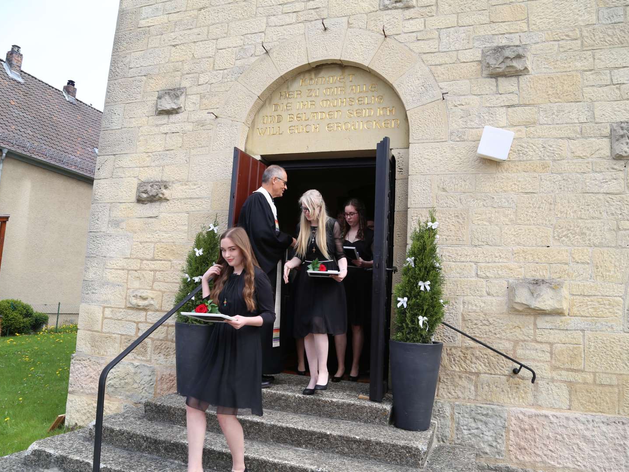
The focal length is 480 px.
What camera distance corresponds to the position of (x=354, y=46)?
188 inches

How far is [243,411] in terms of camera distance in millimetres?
3777

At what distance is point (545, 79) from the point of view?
421 centimetres

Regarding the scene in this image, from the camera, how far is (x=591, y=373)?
3.77 m

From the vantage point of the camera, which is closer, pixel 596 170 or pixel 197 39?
pixel 596 170

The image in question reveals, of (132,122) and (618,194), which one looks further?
(132,122)

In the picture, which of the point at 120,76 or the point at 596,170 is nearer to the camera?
the point at 596,170

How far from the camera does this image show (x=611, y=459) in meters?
3.63

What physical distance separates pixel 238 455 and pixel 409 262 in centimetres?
190

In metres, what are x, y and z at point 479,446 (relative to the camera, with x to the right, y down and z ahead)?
(1.35, 1.72, 3.93)

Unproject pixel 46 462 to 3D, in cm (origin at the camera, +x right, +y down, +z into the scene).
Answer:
(-202, 170, 361)

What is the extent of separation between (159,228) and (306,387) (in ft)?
7.93

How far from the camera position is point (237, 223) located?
4497mm

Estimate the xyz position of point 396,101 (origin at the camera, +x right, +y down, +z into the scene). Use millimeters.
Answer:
(812, -1331, 4762)

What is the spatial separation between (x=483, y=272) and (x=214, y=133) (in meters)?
3.08

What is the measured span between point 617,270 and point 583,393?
101 cm

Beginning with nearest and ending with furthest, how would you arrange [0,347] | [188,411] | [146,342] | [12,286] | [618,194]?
[188,411] → [618,194] → [146,342] → [0,347] → [12,286]

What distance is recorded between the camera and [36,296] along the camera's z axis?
14.8m

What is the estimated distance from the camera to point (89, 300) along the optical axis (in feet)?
17.8

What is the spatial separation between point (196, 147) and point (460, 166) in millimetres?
2770

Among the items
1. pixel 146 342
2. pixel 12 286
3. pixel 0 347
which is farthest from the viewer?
pixel 12 286

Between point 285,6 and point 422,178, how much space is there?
2420 millimetres

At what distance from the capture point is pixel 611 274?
3.84 meters
